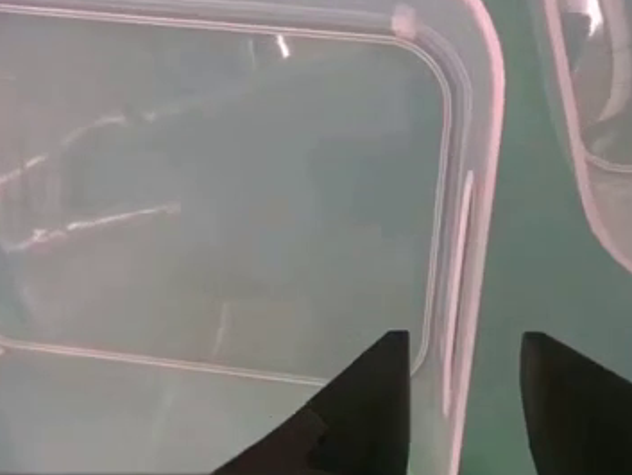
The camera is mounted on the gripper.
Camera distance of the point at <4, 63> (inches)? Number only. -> 8.4
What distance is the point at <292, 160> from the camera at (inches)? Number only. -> 7.8
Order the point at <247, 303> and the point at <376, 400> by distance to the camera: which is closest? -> point at <376, 400>
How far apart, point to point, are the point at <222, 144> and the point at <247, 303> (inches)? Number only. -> 2.2
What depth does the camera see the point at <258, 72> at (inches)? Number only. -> 7.6
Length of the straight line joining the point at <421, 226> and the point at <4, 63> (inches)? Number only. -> 5.8
